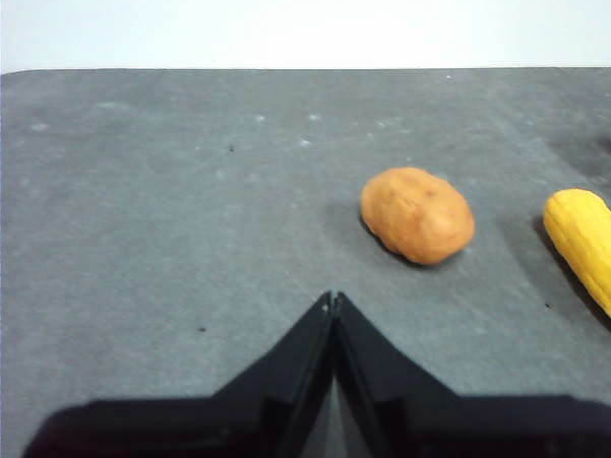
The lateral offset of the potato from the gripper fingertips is 5.7 cm right.
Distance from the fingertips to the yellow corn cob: 23.4 cm.
